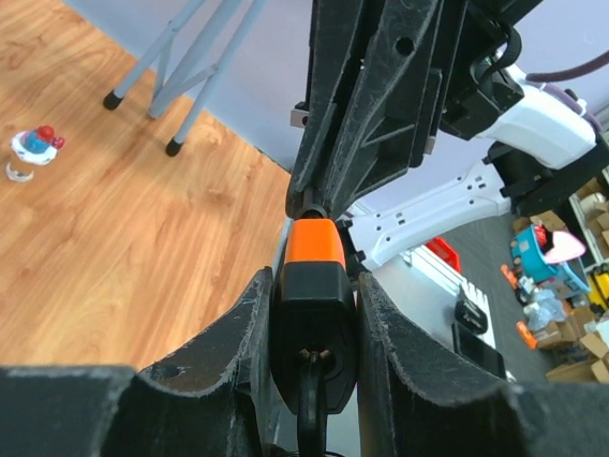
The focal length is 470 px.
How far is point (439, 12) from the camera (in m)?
0.200
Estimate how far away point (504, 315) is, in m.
3.166
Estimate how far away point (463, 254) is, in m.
3.244
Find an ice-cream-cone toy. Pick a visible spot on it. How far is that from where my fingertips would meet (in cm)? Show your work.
Where the fingertips would meet: pixel (318, 277), depth ≈ 14.9 cm
Ice-cream-cone toy: pixel (38, 144), depth ≈ 46.6 cm
Forward = object depth - fingertip depth = 46.6 - 14.9 = 31.7 cm
Right of the fingertips ≈ -28.7 cm
Down from the fingertips ≈ -9.7 cm
Total distance = √(forward² + right² + down²) = √(31.7² + (-28.7)² + (-9.7)²) = 43.8 cm
